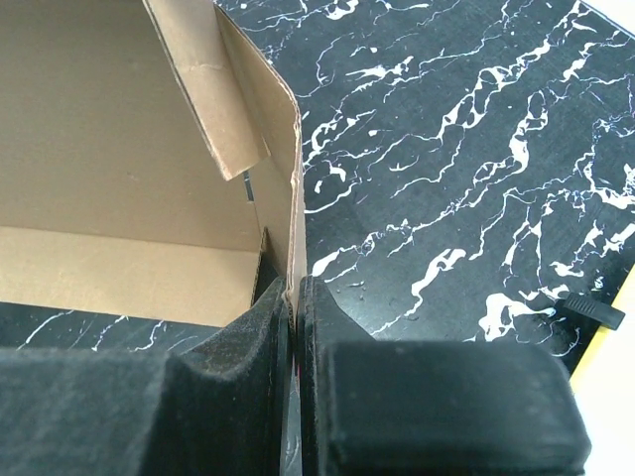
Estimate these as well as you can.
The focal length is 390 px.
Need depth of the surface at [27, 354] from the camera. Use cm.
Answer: 3.3 cm
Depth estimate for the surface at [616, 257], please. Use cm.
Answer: 28.9 cm
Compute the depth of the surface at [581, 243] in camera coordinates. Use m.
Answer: 0.293 m
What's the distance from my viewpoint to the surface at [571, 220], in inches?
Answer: 11.8 in
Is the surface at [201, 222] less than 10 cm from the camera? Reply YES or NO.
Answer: NO
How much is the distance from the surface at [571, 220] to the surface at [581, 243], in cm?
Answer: 1.9 cm
